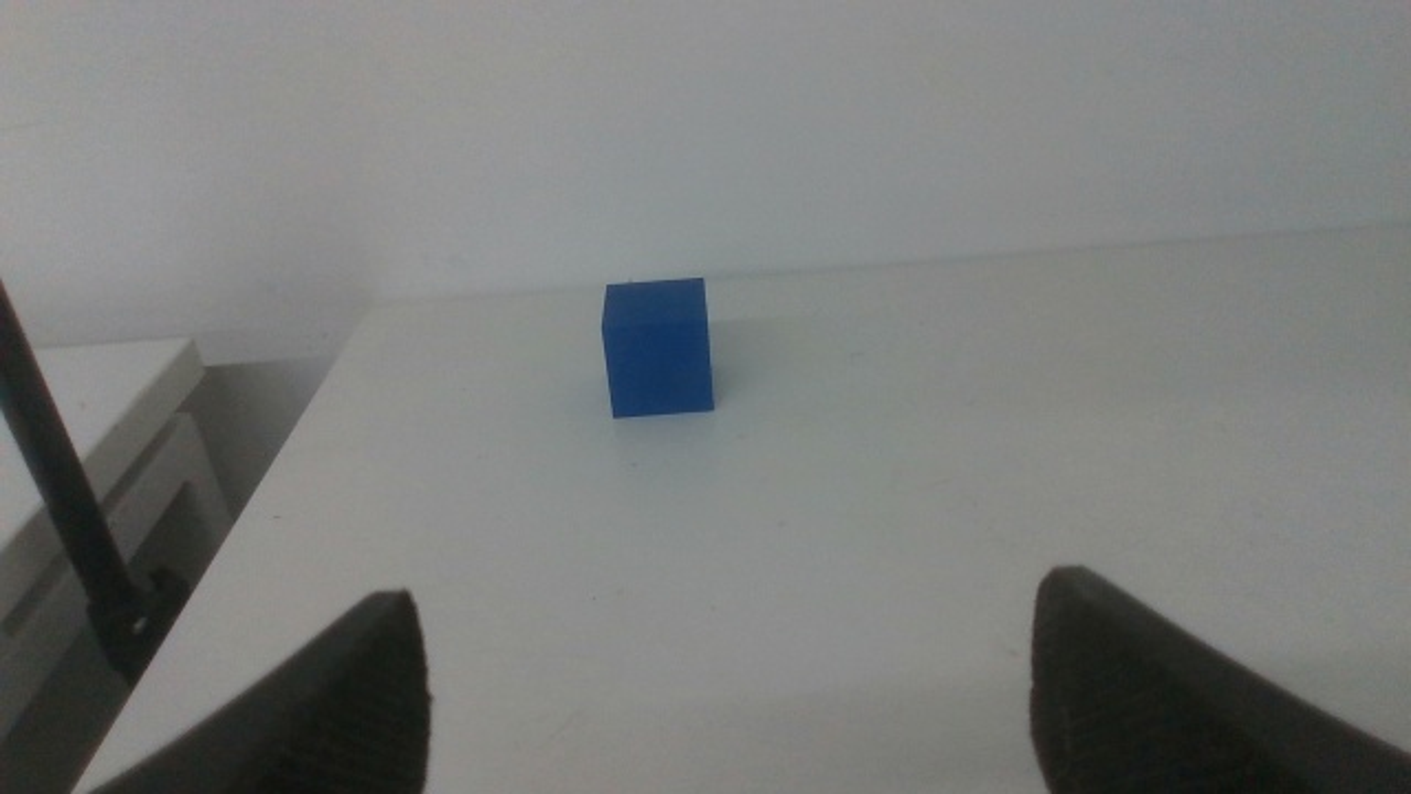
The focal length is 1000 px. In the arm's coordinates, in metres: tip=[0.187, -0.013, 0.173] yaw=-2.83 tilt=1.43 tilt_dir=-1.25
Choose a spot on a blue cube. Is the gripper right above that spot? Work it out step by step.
Blue cube: at (660, 345)
Where the gripper would land: below the picture
Offset right in the picture ~ -0.030 m
Offset up in the picture ~ 0.336 m
Picture right, in the arm's axes = (cos(yaw), sin(yaw)) = (cos(-2.83), sin(-2.83)) = (-0.952, -0.307)
Picture up, in the arm's axes = (-sin(yaw), cos(yaw)) = (0.307, -0.952)
Move = offset right * picture right + offset up * picture up = -0.030 * (-0.952, -0.307) + 0.336 * (0.307, -0.952) = (0.132, -0.311) m
Target = tip + move = (0.187, -0.013) + (0.132, -0.311) = (0.319, -0.324) m
Length of the move = sqrt(0.132**2 + (-0.311)**2) = 0.338 m
Lined up (within 0.02 m)? 0.338 >= 0.02, so no
